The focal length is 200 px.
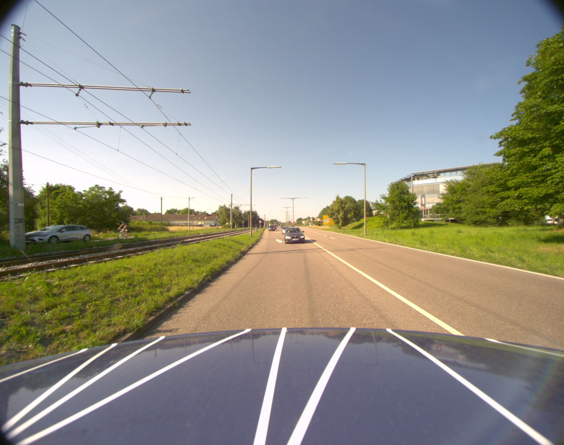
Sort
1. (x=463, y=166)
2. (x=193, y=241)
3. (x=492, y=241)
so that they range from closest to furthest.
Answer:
(x=492, y=241), (x=193, y=241), (x=463, y=166)

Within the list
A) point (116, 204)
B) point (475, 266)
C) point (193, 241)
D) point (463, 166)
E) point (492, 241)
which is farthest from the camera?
point (463, 166)

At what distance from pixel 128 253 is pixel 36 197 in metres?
13.3

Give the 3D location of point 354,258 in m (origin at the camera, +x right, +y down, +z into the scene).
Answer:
(3.49, 1.74, 9.68)

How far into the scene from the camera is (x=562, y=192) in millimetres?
7655

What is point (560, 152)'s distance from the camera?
26.2ft

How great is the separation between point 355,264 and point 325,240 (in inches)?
514

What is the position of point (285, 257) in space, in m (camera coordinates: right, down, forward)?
(0.22, 1.93, 11.24)

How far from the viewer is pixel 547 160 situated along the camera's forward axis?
8.21m

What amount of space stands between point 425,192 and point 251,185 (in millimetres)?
55118

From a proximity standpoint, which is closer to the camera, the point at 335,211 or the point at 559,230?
the point at 559,230

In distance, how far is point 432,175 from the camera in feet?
200

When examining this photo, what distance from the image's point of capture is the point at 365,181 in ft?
79.0

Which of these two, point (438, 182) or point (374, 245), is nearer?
point (374, 245)

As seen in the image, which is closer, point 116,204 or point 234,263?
point 234,263

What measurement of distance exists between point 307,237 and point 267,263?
695 inches

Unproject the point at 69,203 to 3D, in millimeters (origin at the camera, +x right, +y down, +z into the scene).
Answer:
(-32287, -2856, 31563)

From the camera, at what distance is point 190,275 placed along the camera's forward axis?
20.6 ft

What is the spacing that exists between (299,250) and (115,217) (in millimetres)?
38026

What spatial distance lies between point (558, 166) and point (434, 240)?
8247mm

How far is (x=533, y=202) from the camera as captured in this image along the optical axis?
29.4ft

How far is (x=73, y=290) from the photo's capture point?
370cm

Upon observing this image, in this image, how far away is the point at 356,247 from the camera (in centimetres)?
1438
